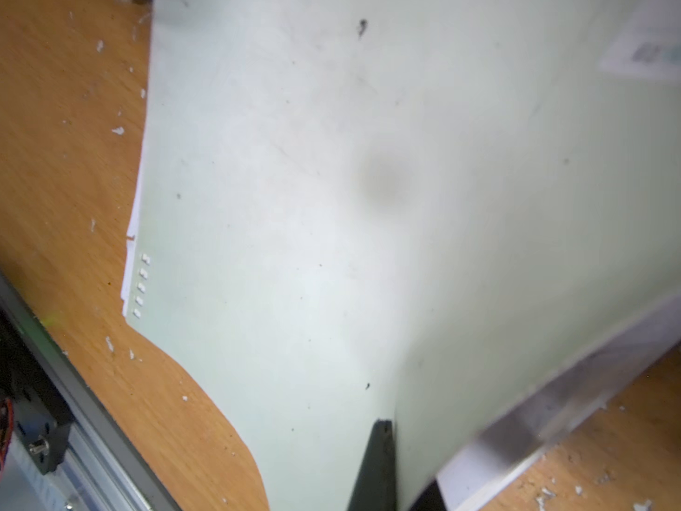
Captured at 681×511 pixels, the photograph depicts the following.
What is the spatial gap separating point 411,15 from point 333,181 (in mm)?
55

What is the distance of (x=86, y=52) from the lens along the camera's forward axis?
0.698ft

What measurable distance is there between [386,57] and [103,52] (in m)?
0.19

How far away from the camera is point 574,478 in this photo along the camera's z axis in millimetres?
93

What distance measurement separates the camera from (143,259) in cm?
20.7

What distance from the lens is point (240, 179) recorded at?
14.5 centimetres

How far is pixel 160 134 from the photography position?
18.0 cm

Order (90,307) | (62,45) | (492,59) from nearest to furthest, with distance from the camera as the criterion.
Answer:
(492,59) < (62,45) < (90,307)

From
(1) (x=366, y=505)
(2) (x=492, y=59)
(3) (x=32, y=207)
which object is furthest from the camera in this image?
(3) (x=32, y=207)

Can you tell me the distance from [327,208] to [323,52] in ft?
0.17

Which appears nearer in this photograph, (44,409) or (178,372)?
(178,372)

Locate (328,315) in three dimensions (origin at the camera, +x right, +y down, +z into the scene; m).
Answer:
(-0.004, 0.023, 0.127)

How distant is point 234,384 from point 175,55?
15.6 cm

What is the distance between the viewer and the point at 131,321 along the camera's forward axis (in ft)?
0.74

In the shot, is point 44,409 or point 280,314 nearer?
point 280,314

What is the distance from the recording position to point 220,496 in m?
0.20

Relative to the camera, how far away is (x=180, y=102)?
16.8cm

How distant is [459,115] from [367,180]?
0.04 meters

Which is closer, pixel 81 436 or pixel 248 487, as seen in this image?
pixel 248 487

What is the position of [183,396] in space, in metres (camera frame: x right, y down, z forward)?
(-0.094, 0.081, 0.207)

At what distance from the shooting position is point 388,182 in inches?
4.20

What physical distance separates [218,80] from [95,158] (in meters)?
0.12

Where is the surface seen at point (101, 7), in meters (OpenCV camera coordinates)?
(-0.131, -0.129, 0.197)
